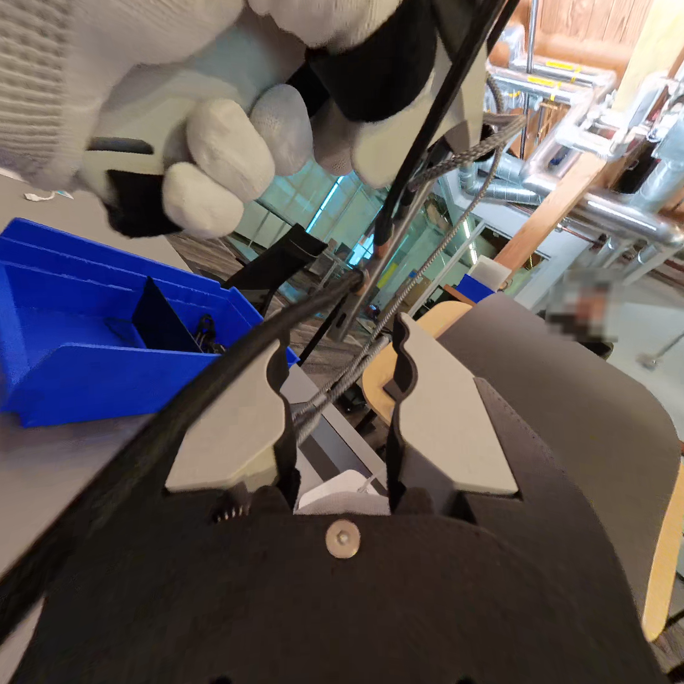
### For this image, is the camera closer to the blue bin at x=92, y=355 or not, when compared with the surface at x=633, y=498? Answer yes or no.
yes

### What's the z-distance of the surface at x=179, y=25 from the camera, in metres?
about 0.06 metres

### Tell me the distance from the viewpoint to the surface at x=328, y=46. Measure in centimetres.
about 8 centimetres

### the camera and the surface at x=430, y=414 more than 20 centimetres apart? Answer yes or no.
no

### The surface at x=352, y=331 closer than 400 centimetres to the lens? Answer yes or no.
no

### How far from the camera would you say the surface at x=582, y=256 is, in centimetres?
about 352 centimetres

